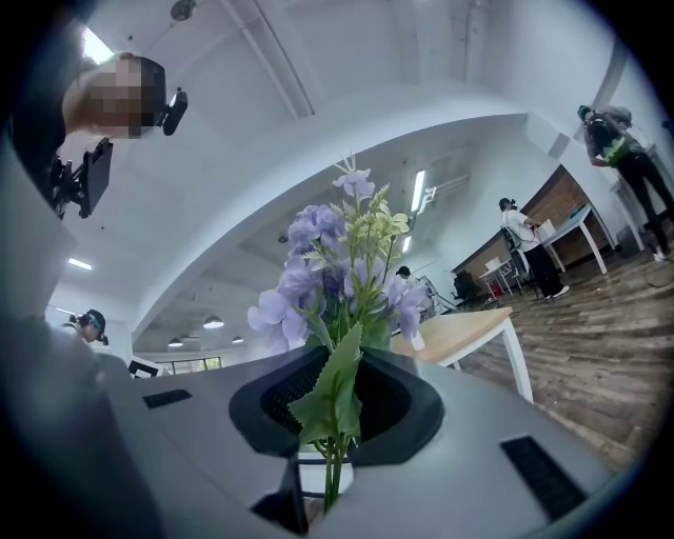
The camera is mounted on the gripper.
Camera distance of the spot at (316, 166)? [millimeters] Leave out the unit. 1201
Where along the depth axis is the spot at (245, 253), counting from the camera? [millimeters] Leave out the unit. 3600
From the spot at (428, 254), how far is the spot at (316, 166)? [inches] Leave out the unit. 245.4
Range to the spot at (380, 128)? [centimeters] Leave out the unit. 115.1
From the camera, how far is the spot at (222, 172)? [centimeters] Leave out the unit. 172.7
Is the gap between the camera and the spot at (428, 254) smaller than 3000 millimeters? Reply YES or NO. NO.
